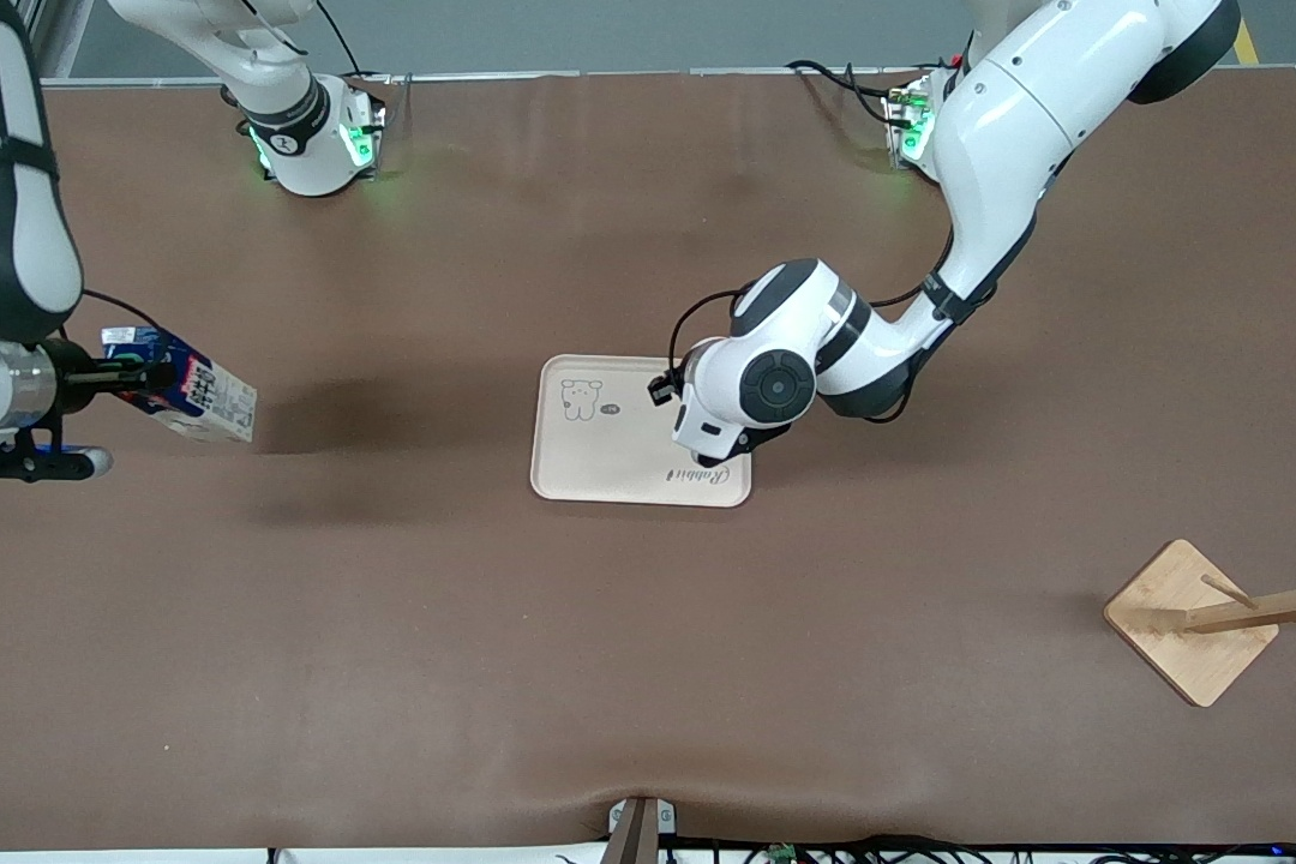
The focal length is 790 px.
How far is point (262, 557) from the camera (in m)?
1.082
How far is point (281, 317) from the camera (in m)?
1.210
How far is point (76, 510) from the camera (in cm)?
111.0
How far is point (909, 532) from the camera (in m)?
1.071
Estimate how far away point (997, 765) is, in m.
0.970
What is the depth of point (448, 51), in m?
2.426
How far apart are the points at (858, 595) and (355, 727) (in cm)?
66.7
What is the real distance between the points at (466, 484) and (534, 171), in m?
0.528
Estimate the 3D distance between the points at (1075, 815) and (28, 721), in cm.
130.3
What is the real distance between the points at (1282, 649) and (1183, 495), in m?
0.219
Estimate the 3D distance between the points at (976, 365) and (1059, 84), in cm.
58.7
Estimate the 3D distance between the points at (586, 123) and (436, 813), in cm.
104.6
